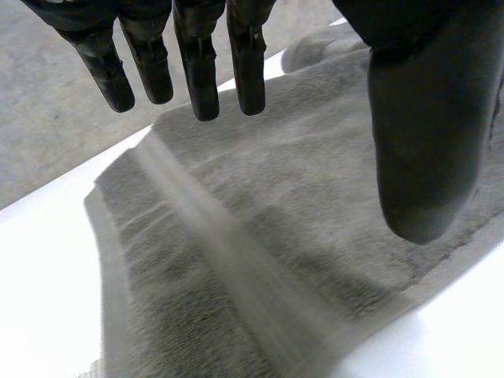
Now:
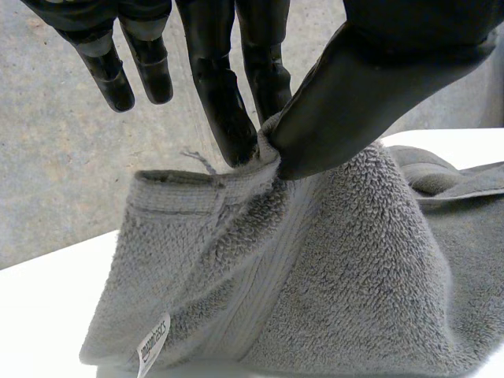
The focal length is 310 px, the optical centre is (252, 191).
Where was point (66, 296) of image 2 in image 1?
[34, 234]
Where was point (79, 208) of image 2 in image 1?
[26, 153]
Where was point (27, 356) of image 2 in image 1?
[9, 287]
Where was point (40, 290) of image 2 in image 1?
[8, 236]
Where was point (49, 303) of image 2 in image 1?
[19, 244]
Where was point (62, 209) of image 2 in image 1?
[7, 157]
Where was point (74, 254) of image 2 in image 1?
[35, 199]
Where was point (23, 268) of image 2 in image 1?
out of view
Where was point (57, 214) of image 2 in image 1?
[4, 164]
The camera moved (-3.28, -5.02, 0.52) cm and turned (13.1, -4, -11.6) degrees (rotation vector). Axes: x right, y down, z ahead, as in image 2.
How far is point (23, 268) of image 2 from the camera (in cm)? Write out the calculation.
In image 1: out of view, so can't triangulate
Depth by eye ≈ 56.3 cm
